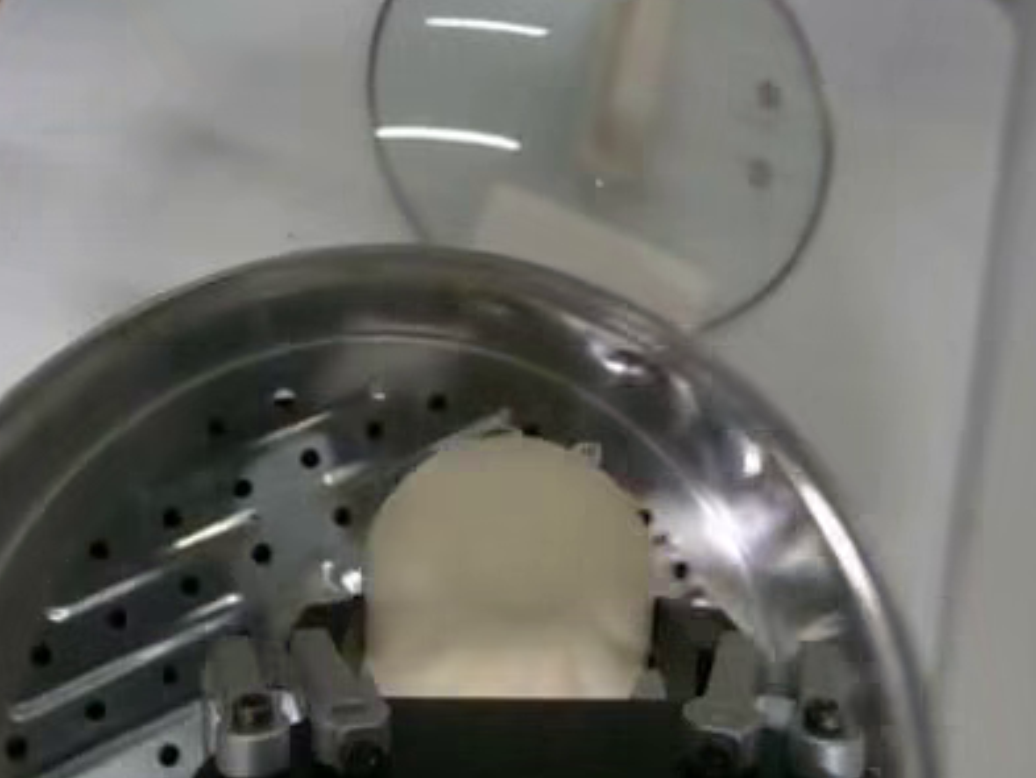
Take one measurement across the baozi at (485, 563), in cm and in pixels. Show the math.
Actual size ≈ 7.6 cm
Endpoints: (365, 563), (652, 563)
Size in pixels = 652 - 365 = 287 px
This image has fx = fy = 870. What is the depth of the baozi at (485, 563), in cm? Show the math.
Distance from the camera = focal length × actual size / size in pixels = 870 × 7.6 / 287 = 23.0 cm
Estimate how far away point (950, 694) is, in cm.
47.6
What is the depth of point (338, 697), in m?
0.153
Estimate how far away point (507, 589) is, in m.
0.211
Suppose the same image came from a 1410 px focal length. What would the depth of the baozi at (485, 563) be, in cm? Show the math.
Distance from the camera = focal length × actual size / size in pixels = 1410 × 7.6 / 287 = 37.3 cm
